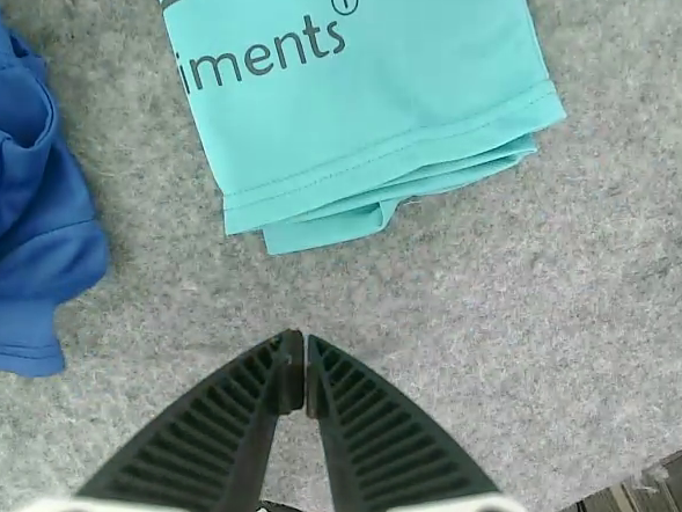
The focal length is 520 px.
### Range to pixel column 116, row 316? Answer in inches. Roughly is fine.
10 in.

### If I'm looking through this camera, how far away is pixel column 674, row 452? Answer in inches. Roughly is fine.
11 in.

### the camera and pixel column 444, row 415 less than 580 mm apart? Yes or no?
Yes.

